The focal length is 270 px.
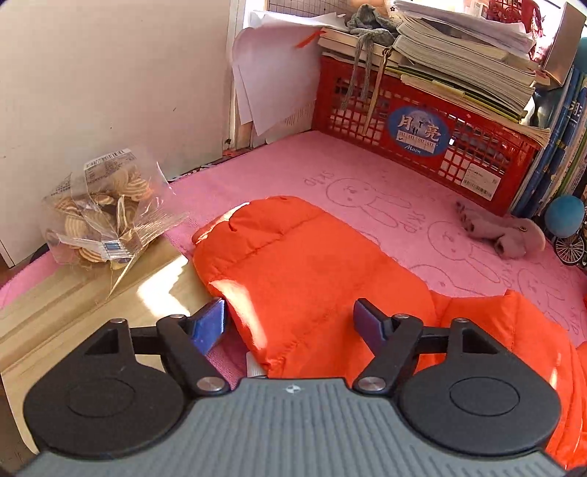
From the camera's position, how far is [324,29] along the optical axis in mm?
345

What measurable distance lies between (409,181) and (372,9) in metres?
0.327

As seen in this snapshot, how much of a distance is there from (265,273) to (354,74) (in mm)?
341

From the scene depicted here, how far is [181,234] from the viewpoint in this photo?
8.67 inches

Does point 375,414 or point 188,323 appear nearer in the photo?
point 375,414

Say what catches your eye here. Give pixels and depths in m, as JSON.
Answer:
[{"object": "orange jacket", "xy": [293, 264], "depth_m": 0.171}, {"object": "crinkly cookie bag", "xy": [106, 217], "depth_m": 0.125}, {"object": "pink towel", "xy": [367, 183], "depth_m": 0.336}]

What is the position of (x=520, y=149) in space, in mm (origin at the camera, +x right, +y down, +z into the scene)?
(326, -127, 275)

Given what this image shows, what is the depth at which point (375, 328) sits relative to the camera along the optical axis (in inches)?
4.46

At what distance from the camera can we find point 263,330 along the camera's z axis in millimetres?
139

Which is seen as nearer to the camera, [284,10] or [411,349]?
[411,349]

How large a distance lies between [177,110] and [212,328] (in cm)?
24.4

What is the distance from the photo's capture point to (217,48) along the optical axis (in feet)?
0.818

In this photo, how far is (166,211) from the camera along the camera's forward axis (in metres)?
0.134

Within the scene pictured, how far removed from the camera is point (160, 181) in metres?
0.137

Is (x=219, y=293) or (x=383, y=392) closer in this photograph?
(x=383, y=392)

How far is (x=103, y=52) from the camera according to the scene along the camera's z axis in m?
0.153

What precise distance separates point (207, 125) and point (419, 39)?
311 millimetres

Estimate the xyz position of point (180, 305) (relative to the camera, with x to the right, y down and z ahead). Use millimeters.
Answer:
(-71, 43, 159)
